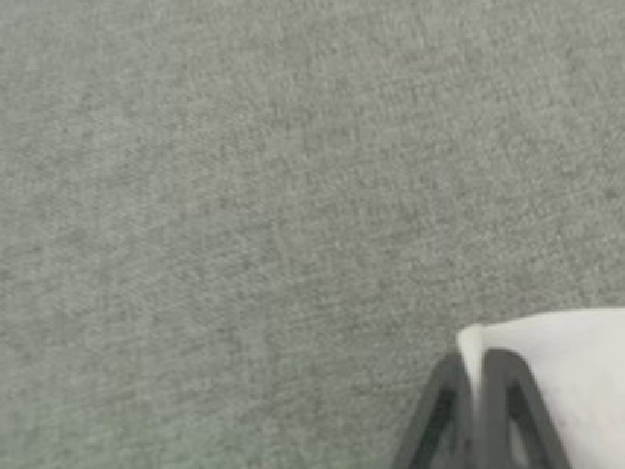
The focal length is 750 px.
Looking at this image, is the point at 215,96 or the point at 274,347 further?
the point at 215,96

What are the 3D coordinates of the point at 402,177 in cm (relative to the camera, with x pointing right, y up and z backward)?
(1.4, 0.9, -11.8)

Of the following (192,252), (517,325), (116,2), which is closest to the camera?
(517,325)

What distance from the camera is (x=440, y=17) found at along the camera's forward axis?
0.135 metres

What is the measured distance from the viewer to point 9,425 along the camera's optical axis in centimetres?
11.3

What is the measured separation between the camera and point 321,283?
0.362ft

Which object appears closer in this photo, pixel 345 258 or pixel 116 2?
pixel 345 258

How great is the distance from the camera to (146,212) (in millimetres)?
126

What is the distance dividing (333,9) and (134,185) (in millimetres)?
48

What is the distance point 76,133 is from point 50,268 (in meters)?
0.028

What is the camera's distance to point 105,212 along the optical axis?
0.422ft

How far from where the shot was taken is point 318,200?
0.390 feet

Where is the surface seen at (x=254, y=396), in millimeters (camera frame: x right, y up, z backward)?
(-8, -22, -104)

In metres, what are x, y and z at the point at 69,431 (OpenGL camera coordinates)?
(-0.034, -0.028, -0.109)

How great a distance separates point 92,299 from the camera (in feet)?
0.393

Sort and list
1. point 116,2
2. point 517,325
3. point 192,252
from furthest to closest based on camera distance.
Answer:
point 116,2 → point 192,252 → point 517,325

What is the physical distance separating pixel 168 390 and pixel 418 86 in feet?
0.207

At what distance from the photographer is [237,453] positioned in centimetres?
10.0

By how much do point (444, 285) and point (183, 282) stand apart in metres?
0.039

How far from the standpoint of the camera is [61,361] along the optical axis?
11.5 centimetres

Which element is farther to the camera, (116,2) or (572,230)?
(116,2)

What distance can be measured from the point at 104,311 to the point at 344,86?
0.053 meters
